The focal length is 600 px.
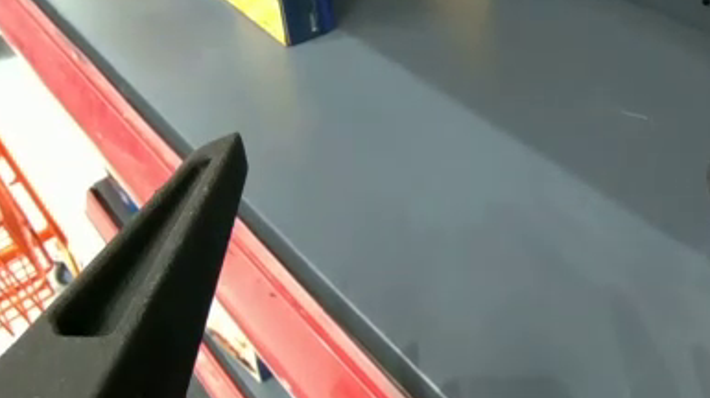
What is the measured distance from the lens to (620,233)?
25.4cm

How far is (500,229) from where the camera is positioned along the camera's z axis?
10.29 inches

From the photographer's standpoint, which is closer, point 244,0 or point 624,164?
point 624,164

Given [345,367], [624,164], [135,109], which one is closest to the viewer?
[345,367]

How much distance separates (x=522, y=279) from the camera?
243mm

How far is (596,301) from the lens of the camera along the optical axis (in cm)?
23.3

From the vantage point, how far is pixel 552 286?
239mm

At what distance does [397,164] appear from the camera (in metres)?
0.295

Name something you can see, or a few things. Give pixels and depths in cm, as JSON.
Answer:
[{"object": "grey shelf board", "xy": [552, 212], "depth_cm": 26.5}]

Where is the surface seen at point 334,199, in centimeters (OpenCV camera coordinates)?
(-0.9, 0.0, 28.2)

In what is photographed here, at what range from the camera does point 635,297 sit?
232mm

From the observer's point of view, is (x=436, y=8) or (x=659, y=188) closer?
(x=659, y=188)

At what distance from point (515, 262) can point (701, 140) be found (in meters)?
0.130

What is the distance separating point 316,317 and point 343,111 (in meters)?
0.128

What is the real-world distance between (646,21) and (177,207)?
36.2cm

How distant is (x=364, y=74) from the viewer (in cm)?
34.6

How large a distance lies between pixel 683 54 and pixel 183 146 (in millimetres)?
292

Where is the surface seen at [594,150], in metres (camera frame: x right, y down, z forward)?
(0.121, -0.025, 0.290)
